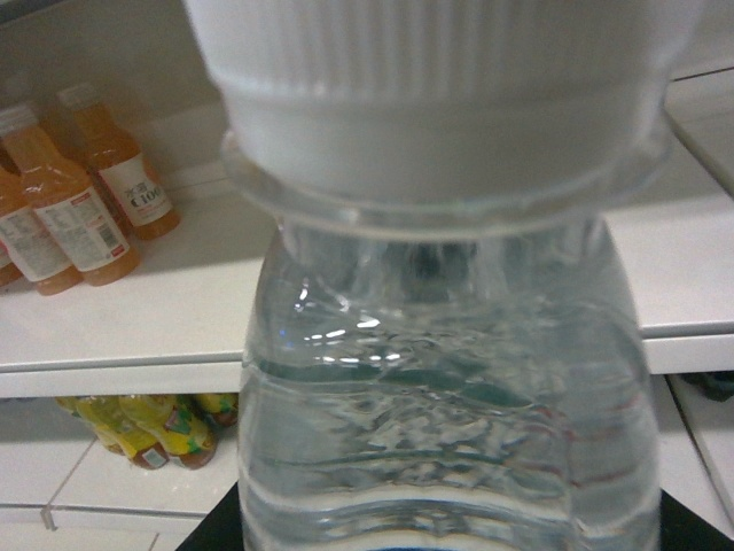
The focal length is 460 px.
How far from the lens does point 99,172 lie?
1.842 ft

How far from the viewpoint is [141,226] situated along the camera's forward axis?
60.2 cm

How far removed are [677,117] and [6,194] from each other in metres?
0.734

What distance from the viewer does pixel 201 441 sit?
65.6cm

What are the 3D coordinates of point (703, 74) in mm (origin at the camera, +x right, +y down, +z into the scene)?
(366, -237, 510)

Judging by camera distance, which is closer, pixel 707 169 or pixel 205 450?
pixel 707 169

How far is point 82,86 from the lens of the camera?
575mm

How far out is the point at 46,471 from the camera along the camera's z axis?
75.9 cm

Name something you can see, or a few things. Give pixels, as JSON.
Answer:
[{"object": "clear ribbed water bottle", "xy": [447, 380]}, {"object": "white cap", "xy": [442, 79]}]

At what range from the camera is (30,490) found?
0.737 meters

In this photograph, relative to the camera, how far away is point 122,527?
2.104 feet

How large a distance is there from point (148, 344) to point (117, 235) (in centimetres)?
20.2

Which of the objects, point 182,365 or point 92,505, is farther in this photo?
point 92,505

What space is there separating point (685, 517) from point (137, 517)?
726mm

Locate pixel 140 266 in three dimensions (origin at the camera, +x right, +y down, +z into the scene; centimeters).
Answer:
(-28.7, -2.3, 55.8)

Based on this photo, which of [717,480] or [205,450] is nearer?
[717,480]

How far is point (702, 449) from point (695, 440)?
0.045 ft

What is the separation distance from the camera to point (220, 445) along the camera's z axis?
684mm
